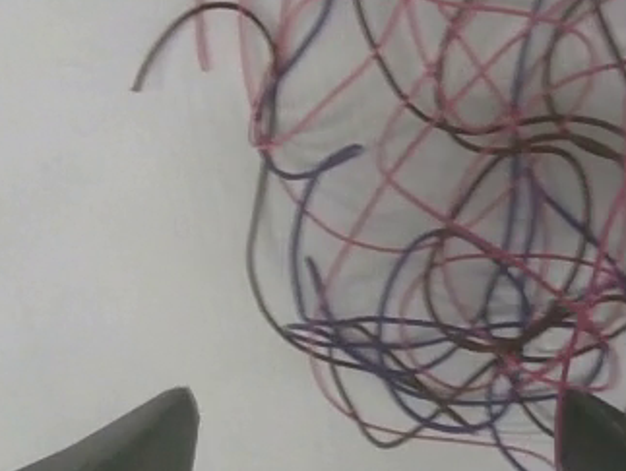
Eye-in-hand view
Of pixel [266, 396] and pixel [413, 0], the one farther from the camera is pixel [266, 396].
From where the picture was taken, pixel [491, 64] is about 9 inches away.
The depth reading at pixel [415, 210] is 9 inches.
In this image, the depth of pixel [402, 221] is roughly 10 inches.
